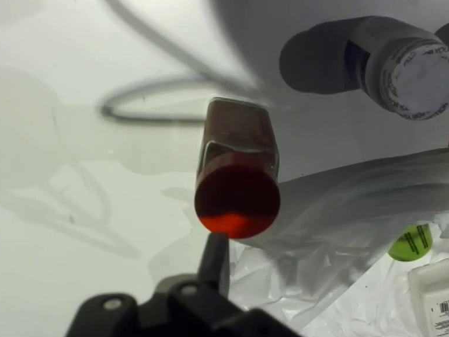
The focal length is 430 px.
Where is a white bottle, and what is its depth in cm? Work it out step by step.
Pixel: (404, 65)
Edge pixels: (384, 107), (422, 29)
Apparent size = √((422 − 384)² + (107 − 29)²) = 87 px
True size ≈ 4.5 cm
Depth = focal length × true size ÷ apparent size = 430 × 4.5 ÷ 87 = 22.2 cm
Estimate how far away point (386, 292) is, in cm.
38.9
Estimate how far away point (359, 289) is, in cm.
38.8
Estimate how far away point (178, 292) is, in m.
0.11
